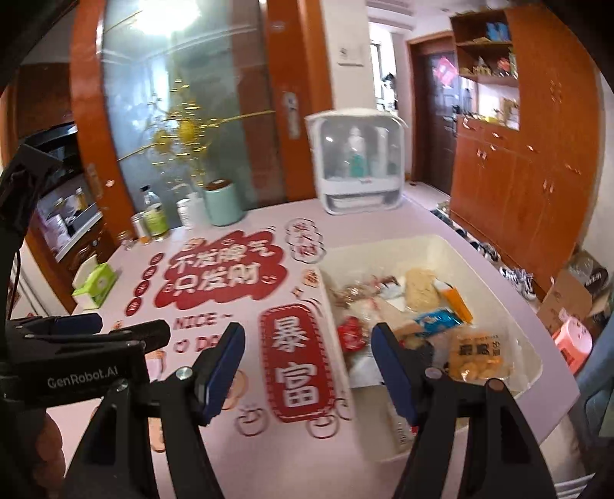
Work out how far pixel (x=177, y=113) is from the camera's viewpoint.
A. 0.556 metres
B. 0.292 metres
A
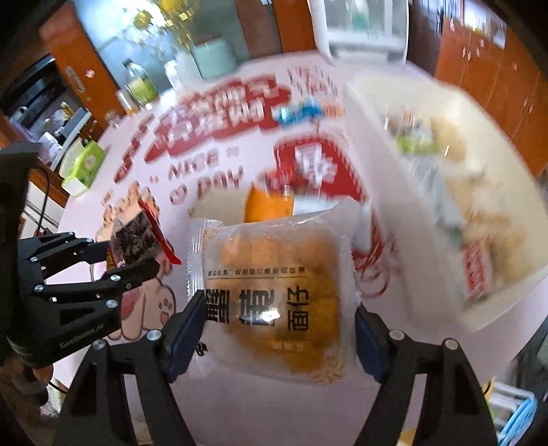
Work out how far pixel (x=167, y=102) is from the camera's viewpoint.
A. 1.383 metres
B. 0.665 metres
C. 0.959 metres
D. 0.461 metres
D
